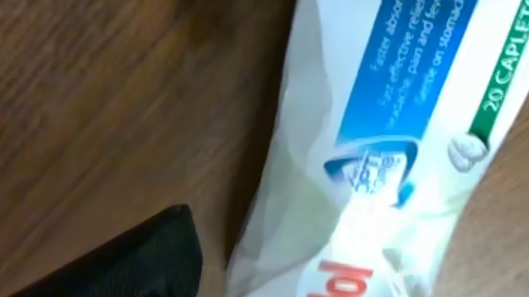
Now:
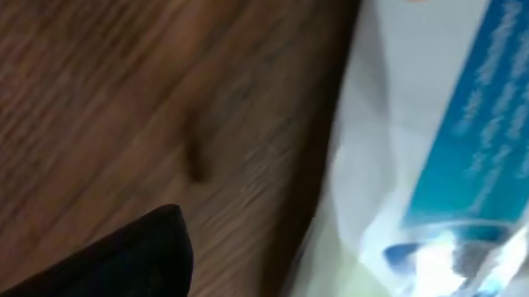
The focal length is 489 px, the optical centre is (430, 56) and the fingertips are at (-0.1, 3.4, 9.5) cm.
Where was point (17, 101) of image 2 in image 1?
[5, 68]
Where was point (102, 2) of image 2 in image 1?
out of view
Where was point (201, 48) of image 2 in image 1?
[171, 19]
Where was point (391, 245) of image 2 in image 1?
[329, 160]
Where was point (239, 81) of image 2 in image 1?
[203, 49]
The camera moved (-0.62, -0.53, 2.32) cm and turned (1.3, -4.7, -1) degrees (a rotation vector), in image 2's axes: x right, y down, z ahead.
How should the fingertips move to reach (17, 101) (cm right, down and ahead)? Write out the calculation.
Match in image 1: (5, 68)
Lens distortion: small
With the camera's turn undone = (5, 68) rotated by (-1.3, 4.7, 1) degrees = (70, 71)
Shift in x = 70 - 17 = 53 px
Pixels from centre = 70 - 430 = -360 px
Depth = (focal length · move right - pixels from centre · move ahead) / shift = (489 · (-0.62) - (-360) · 2.32) / 53 = (-303.18 - (-835.2)) / 53 = 532.02 / 53 = 10.0 cm
Right of the camera ≈ -8.6 cm
Down from the camera ≈ 0.9 cm
From the fingertips = (right, down, depth) - fingertips = (-8.6, 0.9, 10.0) - (-0.1, 3.4, 9.5) = (-8.5, -2.5, 0.5) cm
If I closed now, would that point be between the fingertips? no
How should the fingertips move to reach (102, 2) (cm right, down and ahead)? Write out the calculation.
Match in image 1: out of view, so can't triangulate
Depth ≈ 9.0 cm
Right of the camera = (x - centre x) · depth / focal length = (102 - 430) · 9.0 / 489 = -6.0 cm
Down from the camera = (y - centre y) · depth / focal length = (2 - 56) · 9.0 / 489 = -1.0 cm
From the fingertips = (right, down, depth) - fingertips = (-6.0, -1.0, 9.0) - (-0.1, 3.4, 9.5) = (-5.9, -4.4, -0.5) cm
If I closed now, would that point be between the fingertips? no
